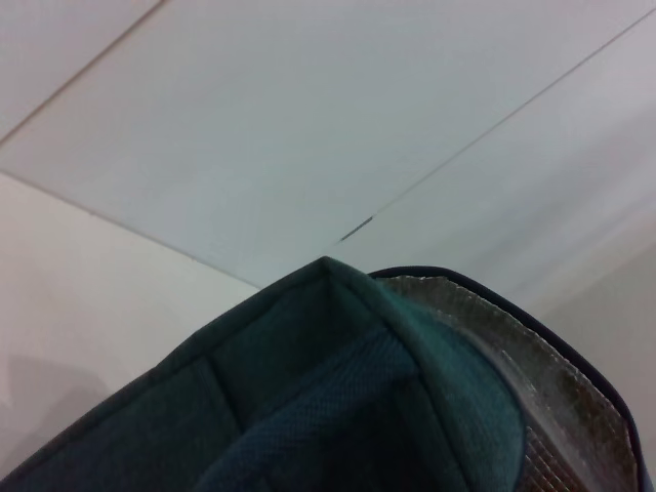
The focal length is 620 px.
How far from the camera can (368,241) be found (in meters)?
0.722

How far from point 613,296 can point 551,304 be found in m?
0.170

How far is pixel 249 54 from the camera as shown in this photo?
1.328ft

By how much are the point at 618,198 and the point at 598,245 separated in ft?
0.768

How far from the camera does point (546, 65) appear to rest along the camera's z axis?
1.964 ft

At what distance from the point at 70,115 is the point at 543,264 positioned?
100.6 centimetres

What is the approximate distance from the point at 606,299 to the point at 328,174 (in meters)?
1.267

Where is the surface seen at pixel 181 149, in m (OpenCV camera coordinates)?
(-0.099, -0.071, 0.445)

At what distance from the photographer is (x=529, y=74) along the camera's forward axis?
0.597m

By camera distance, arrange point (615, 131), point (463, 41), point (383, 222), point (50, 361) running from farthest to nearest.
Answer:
point (615, 131) > point (383, 222) > point (463, 41) > point (50, 361)

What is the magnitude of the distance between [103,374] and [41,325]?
0.044 meters

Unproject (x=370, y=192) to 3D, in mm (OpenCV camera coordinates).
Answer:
(50, -57, 629)

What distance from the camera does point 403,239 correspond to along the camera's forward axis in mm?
764

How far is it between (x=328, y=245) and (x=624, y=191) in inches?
24.91

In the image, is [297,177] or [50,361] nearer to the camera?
[50,361]

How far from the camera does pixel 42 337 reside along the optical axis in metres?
0.325

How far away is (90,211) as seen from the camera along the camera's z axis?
1.487ft

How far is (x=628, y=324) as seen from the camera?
1572 millimetres

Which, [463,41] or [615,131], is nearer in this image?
[463,41]

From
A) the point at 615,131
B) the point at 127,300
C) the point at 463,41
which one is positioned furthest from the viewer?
the point at 615,131

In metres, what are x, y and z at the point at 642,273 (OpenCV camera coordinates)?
(0.801, 0.061, 1.576)

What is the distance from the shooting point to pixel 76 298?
374 mm

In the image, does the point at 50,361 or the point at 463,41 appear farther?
the point at 463,41
